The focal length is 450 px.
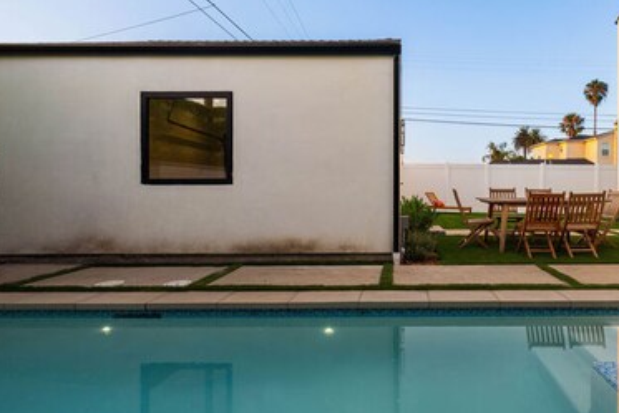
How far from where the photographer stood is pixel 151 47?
7135 millimetres

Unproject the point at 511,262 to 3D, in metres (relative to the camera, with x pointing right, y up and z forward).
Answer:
(2.96, -0.83, 6.23)

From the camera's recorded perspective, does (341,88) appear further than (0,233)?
No

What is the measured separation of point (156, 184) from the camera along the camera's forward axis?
7.34m

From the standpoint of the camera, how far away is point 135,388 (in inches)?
140

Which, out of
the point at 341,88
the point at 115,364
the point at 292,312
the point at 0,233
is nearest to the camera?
the point at 115,364

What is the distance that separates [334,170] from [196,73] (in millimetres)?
2562

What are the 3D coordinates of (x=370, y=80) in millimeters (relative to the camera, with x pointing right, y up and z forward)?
(936, 1877, 6558)

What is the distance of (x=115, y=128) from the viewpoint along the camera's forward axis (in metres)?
7.43

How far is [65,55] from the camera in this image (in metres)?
7.44

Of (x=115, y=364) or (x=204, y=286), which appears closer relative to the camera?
(x=115, y=364)

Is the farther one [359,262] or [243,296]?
[359,262]

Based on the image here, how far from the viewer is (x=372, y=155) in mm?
6669

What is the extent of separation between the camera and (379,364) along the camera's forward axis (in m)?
3.66

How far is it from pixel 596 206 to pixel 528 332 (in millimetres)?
3713

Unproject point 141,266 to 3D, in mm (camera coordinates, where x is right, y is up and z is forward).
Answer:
(-2359, -847, 7261)

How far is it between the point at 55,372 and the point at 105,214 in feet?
12.9

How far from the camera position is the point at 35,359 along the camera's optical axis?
4.22 metres

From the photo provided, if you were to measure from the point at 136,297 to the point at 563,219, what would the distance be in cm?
596

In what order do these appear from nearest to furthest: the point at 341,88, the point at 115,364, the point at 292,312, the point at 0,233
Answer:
the point at 115,364, the point at 292,312, the point at 341,88, the point at 0,233

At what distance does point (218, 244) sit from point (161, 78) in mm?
2656

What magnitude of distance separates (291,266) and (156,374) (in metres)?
3.14

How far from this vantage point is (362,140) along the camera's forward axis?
668cm
